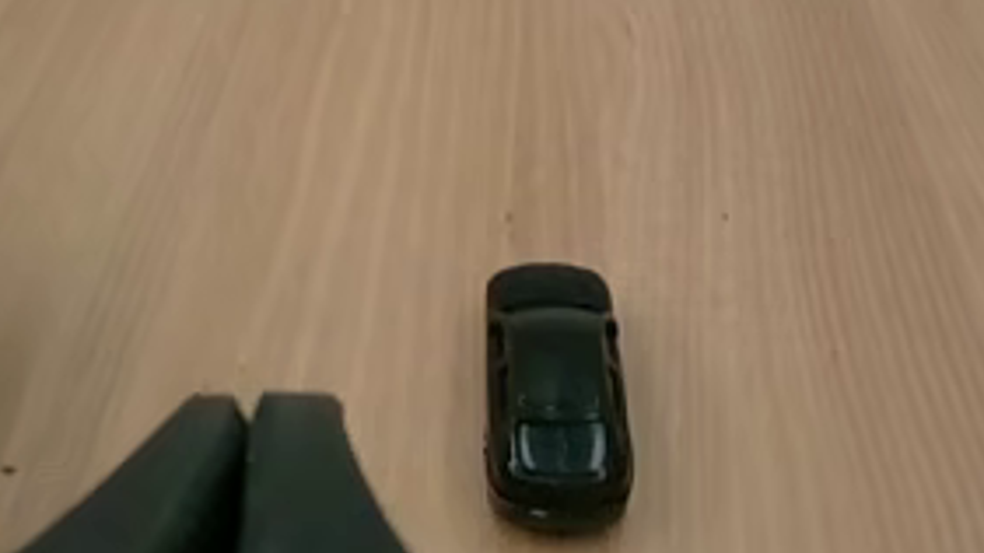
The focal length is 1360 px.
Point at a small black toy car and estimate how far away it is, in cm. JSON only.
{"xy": [562, 456], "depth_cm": 25.1}
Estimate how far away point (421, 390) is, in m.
0.291
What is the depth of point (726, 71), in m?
0.386
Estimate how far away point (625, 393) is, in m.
0.267
